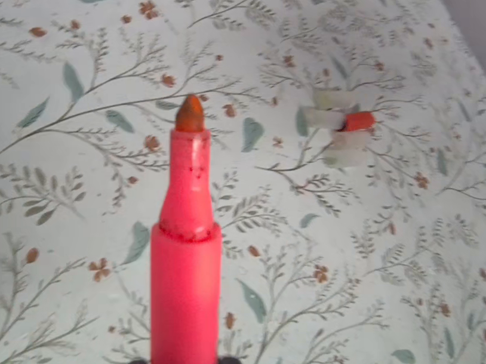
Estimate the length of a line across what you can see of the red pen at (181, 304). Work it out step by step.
Physical size ≈ 1.4 cm
Edge pixels: (151, 304), (219, 304)
Apparent size = 219 - 151 = 68 px
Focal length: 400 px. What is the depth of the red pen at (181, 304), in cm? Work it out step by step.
Distance from the camera = focal length * physical size / apparent size = 400 * 1.4 / 68 = 8.2 cm
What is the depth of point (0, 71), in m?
0.252
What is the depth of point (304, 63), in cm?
39.2
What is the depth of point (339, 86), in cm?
40.5
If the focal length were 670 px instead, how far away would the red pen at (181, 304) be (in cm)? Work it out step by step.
Distance from the camera = focal length * physical size / apparent size = 670 * 1.4 / 68 = 13.8 cm
